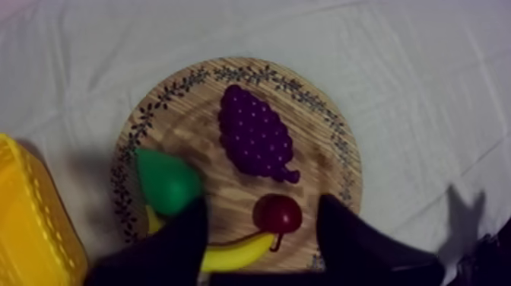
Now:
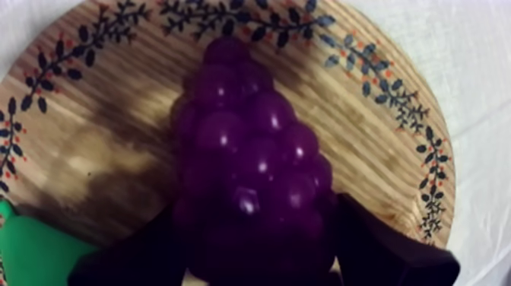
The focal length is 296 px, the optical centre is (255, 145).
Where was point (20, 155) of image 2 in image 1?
[151, 127]
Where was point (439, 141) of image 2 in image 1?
[336, 116]
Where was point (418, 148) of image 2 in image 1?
[324, 120]
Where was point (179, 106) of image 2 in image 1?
[221, 107]
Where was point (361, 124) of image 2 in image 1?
[294, 111]
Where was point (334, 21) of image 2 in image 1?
[277, 72]
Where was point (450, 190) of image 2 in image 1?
[351, 141]
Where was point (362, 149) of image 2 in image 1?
[296, 121]
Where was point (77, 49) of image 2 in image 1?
[182, 85]
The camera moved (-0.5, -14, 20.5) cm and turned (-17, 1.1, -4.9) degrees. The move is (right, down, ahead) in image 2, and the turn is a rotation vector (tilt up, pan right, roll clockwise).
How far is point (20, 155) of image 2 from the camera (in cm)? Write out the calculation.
In image 1: (151, 127)
Lens distortion: too large to triangulate
Depth ≈ 11.9 cm
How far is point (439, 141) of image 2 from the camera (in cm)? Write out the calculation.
In image 1: (336, 116)
Lens distortion: too large to triangulate
Depth ≈ 15.8 cm
